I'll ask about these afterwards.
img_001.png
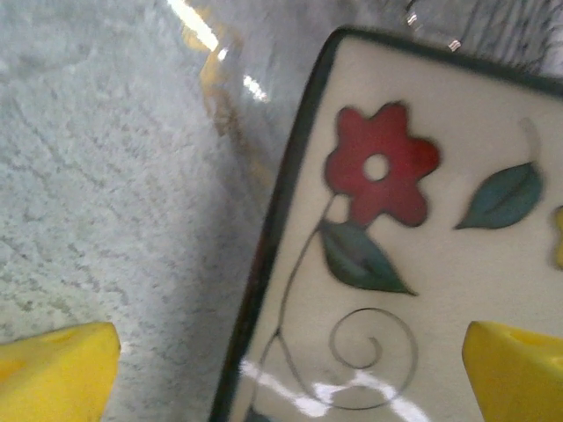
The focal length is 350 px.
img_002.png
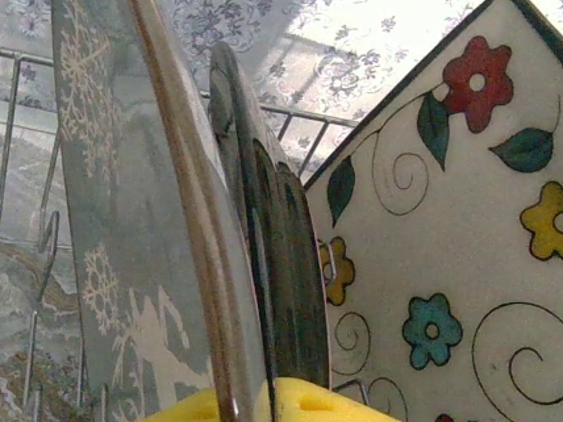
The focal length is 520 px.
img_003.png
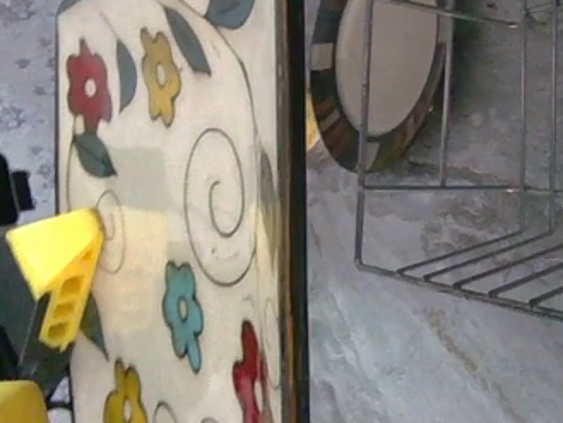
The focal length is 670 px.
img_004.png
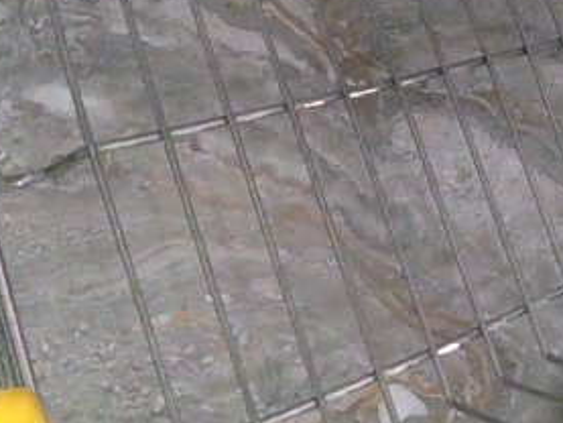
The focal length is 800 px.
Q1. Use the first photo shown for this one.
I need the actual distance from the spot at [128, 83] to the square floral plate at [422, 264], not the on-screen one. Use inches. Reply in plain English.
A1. A string stretched from the spot at [128, 83] to the square floral plate at [422, 264] would measure 4.0in.

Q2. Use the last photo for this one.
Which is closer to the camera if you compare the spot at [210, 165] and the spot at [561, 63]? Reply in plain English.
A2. Out of the spot at [210, 165] and the spot at [561, 63], closest to the camera is the spot at [210, 165].

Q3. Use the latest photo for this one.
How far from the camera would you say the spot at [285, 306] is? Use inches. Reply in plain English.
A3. The spot at [285, 306] lies at roughly 13.2in from the camera.

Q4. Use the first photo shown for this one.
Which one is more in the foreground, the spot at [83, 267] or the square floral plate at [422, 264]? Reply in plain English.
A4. In the comparison between the spot at [83, 267] and the square floral plate at [422, 264], the closer to the camera is the spot at [83, 267].

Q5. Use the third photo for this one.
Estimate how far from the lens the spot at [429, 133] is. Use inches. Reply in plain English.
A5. The estimated depth of the spot at [429, 133] from the camera is 20.4in.

